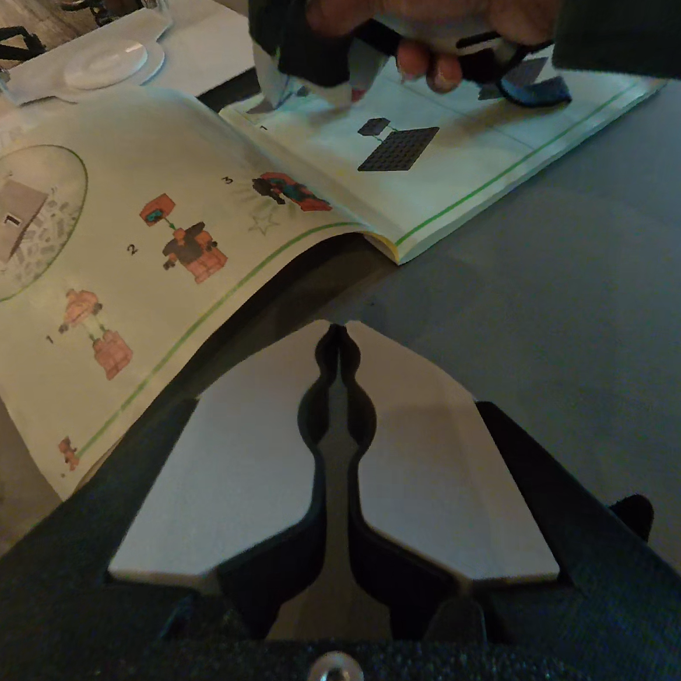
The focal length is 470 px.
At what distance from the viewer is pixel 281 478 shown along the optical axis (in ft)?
0.251

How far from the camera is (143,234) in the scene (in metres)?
0.196

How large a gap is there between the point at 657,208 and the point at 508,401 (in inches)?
4.93

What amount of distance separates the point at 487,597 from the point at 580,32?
196mm

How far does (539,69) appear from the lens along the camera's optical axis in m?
0.288

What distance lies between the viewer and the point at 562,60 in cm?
18.8

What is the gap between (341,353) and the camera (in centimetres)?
12.8

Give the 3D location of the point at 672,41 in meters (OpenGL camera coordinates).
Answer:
(0.114, 0.102, -0.165)

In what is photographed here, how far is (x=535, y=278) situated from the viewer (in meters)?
0.207

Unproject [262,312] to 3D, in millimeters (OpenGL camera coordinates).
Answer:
(-36, 12, -217)

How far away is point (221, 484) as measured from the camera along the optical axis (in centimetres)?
7.5

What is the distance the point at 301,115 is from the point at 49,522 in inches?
10.97

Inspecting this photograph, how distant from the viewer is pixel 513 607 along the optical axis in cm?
5.9

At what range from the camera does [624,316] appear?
0.623 ft

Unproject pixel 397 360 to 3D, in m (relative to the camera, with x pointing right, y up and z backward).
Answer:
(0.013, -0.005, -0.108)
